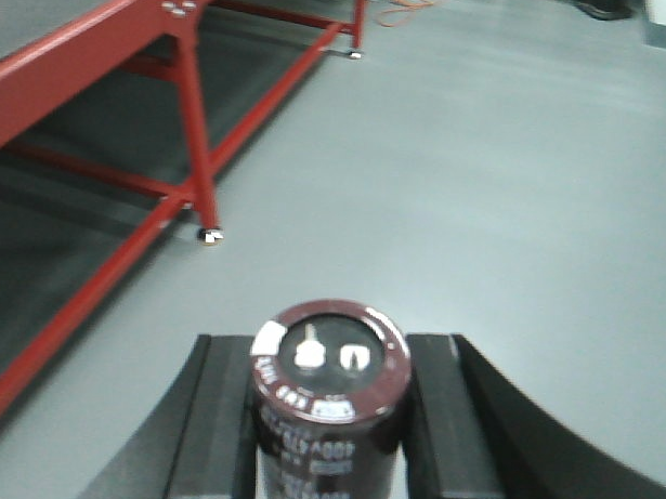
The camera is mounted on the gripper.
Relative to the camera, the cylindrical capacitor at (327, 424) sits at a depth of 10.4 cm.
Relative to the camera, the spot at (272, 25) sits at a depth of 281.6 cm.
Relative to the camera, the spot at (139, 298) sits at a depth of 149.5 cm.
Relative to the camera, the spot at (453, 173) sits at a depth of 192.1 cm.
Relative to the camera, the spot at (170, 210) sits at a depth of 155.2 cm.
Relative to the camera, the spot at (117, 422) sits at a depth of 124.0 cm.
